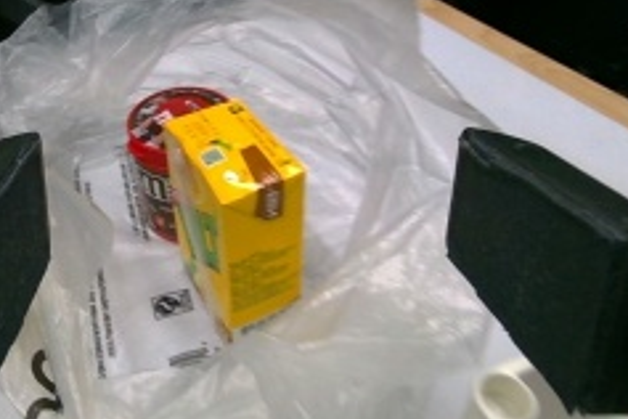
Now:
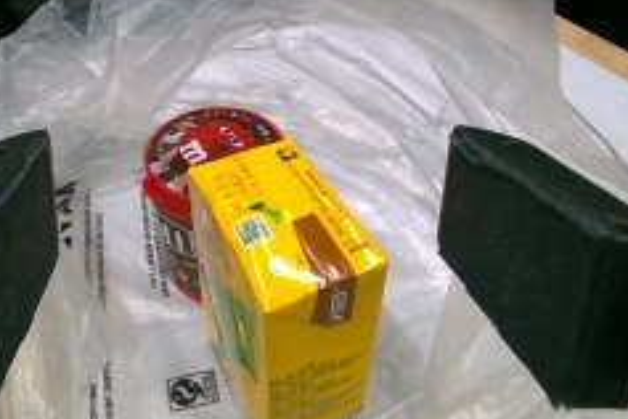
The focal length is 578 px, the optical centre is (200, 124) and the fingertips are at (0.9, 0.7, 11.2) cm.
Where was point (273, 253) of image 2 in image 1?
[227, 169]
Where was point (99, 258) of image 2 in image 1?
[89, 215]
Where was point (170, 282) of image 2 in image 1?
[150, 229]
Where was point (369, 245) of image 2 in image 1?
[292, 161]
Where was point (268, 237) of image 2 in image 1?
[223, 160]
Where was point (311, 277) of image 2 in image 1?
[253, 185]
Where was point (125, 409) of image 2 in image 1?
[120, 320]
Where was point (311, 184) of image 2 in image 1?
[253, 127]
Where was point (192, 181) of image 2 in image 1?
[167, 132]
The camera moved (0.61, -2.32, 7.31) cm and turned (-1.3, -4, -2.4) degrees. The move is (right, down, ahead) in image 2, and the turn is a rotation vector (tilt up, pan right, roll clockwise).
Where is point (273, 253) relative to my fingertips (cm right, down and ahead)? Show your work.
Match in image 1: (227, 169)
Lens distortion: small
Corrected for the turn = (227, 169) rotated by (1.3, 4, 2.4) degrees = (266, 158)
Shift in y = 158 - 253 = -95 px
Pixels from centre = 158 - 124 = 34 px
Depth = (focal length * move down - pixels from centre * move ahead) / shift = (578 * (-2.32) - 34 * 7.31) / (-95) = (-1340.96 - 248.54) / (-95) = -1589.5 / (-95) = 16.7 cm
Right of the camera = (x - centre x) * depth / focal length = (273 - 200) * 16.7 / 578 = 2.1 cm
Down from the camera = (y - centre y) * depth / focal length = (253 - 124) * 16.7 / 578 = 3.7 cm
From the fingertips = (right, down, depth) - fingertips = (2.1, 3.7, 16.7) - (0.9, 0.7, 11.2) = (1.2, 3.0, 5.5) cm
Between the fingers? no
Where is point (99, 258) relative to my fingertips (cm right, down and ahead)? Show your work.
Match in image 1: (89, 215)
Lens distortion: small
Corrected for the turn = (89, 215) rotated by (1.3, 4, 2.4) degrees = (127, 197)
Shift in y = 197 - 258 = -61 px
Pixels from centre = 197 - 124 = 73 px
Depth = (focal length * move down - pixels from centre * move ahead) / shift = (578 * (-2.32) - 73 * 7.31) / (-61) = (-1340.96 - 533.63) / (-61) = -1874.59 / (-61) = 30.7 cm
Right of the camera = (x - centre x) * depth / focal length = (99 - 200) * 30.7 / 578 = -5.4 cm
Down from the camera = (y - centre y) * depth / focal length = (258 - 124) * 30.7 / 578 = 7.1 cm
From the fingertips = (right, down, depth) - fingertips = (-5.4, 7.1, 30.7) - (0.9, 0.7, 11.2) = (-6.3, 6.4, 19.5) cm
Between the fingers? no
